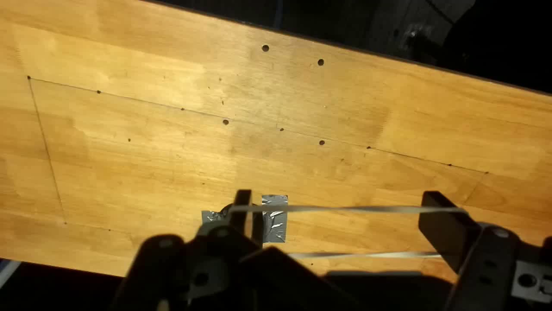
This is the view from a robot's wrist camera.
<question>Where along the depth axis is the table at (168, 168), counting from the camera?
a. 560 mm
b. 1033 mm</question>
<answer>a</answer>
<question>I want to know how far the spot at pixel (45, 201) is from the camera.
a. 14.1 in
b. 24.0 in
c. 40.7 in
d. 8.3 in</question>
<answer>b</answer>
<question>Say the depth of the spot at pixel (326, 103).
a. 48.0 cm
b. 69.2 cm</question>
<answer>a</answer>
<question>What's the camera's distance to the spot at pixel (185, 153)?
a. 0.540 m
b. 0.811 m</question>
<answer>a</answer>
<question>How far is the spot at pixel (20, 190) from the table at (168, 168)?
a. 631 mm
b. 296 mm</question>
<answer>b</answer>
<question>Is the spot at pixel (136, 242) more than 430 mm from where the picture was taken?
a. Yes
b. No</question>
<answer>a</answer>
